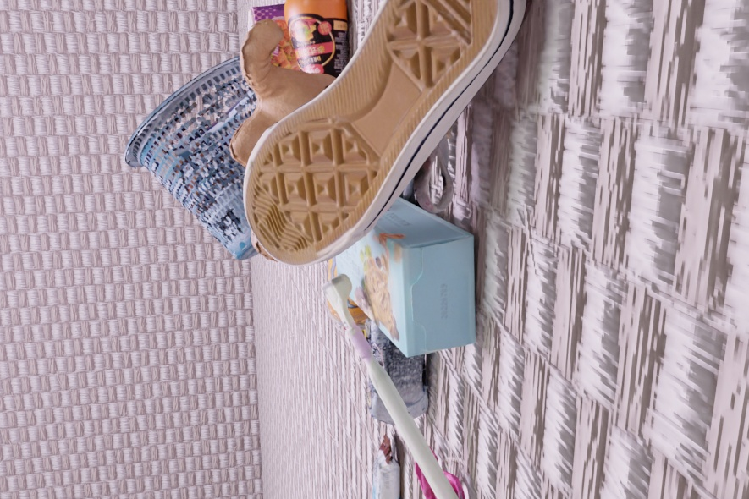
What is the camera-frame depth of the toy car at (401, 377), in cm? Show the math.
Edge pixels: (375, 324), (376, 419)
Actual span parallel to the image plane ≈ 7.5 cm
Span in pixels = √((376 − 375)² + (419 − 324)²) = 95 px
Focal length ≈ 780 px
Depth = focal length × actual span ÷ span in pixels = 780 × 7.5 ÷ 95 = 61.6 cm
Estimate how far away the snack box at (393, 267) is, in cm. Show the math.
Edge pixels: (371, 229), (475, 340)
Actual span parallel to the image plane ≈ 10.9 cm
Span in pixels = √((475 − 371)² + (340 − 229)²) = 152 px
Depth = focal length × actual span ÷ span in pixels = 780 × 10.9 ÷ 152 = 55.9 cm
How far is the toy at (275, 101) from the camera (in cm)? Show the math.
Edge pixels: (244, 166), (334, 76)
Actual span parallel to the image plane ≈ 11.7 cm
Span in pixels = √((334 − 244)² + (166 − 76)²) = 127 px
Depth = focal length × actual span ÷ span in pixels = 780 × 11.7 ÷ 127 = 71.9 cm
